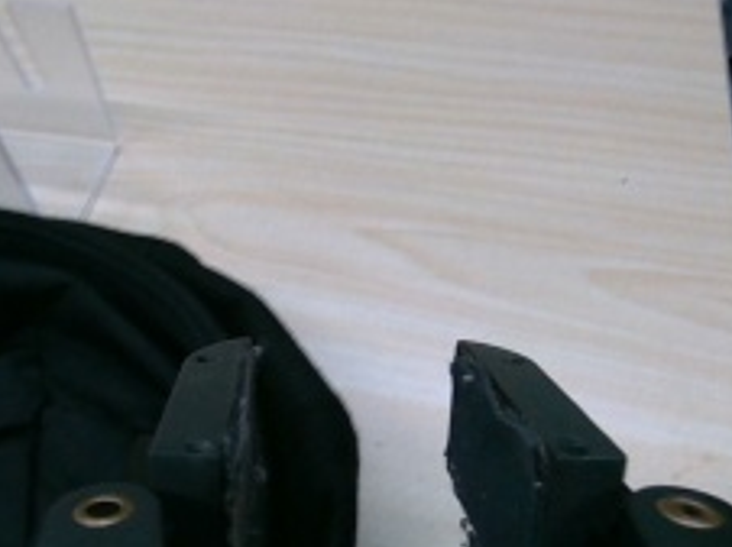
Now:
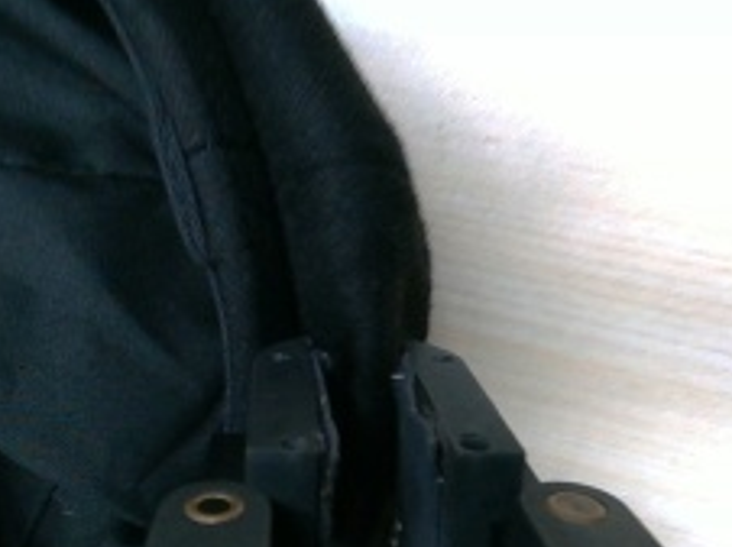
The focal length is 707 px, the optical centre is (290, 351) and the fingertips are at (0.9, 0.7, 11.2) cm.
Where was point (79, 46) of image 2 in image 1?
[151, 359]
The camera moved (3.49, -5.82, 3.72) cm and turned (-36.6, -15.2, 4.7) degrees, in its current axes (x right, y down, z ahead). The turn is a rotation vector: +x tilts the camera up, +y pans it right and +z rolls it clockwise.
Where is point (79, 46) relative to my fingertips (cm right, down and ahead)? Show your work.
Match in image 1: (151, 359)
Lens distortion: small
With the camera's turn undone = (151, 359) rotated by (36.6, 15.2, -4.7) degrees = (317, -152)
Parallax in x = 317 - 79 = 238 px
Pixels from centre = 317 - 290 = 27 px
Depth = (focal length * move right - pixels from centre * move ahead) / parallax = (707 * 3.49 - 27 * 3.72) / 238 = (2467.43 - 100.44) / 238 = 2366.99 / 238 = 9.9 cm
Right of the camera = (x - centre x) * depth / focal length = (79 - 290) * 9.9 / 707 = -3.0 cm
Down from the camera = (y - centre y) * depth / focal length = (46 - 351) * 9.9 / 707 = -4.3 cm
From the fingertips = (right, down, depth) - fingertips = (-3.0, -4.3, 9.9) - (0.9, 0.7, 11.2) = (-3.9, -5.0, -1.3) cm
Is that point where the fingertips would close? no
